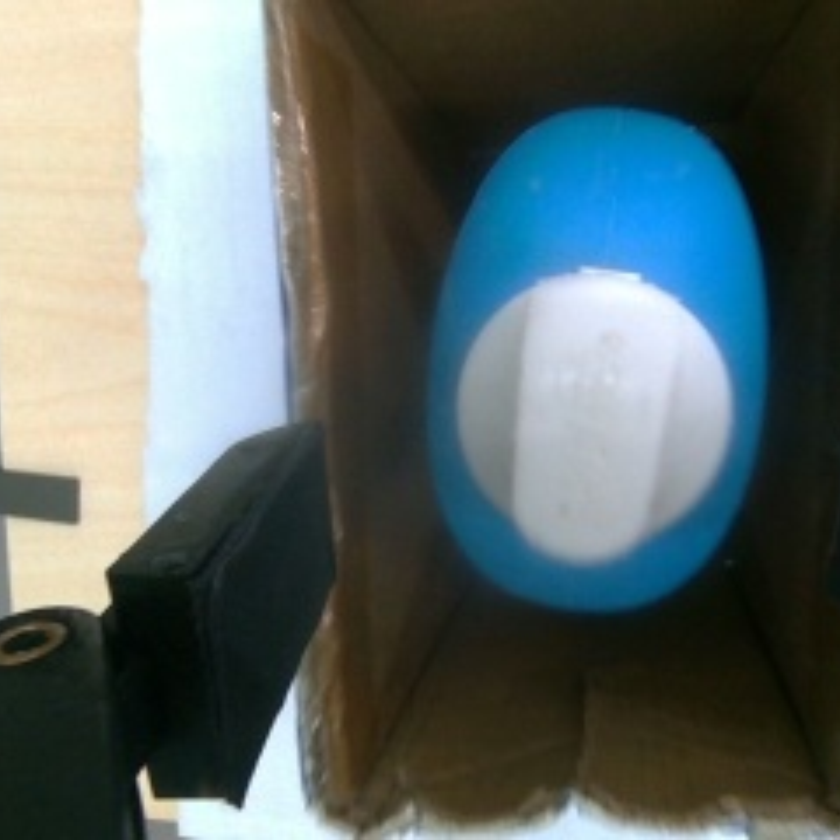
hey, quick one: if someone slid the white cap at pixel <596, 393> over to the brown cardboard box at pixel <722, 715>, would it be getting closer to the camera or farther from it? -> Farther
Does the white cap at pixel <596, 393> have a width smaller than 0.61 inches? -> No
answer left or right: which way must the brown cardboard box at pixel <722, 715> move to be horizontally centred in the image? -> Left
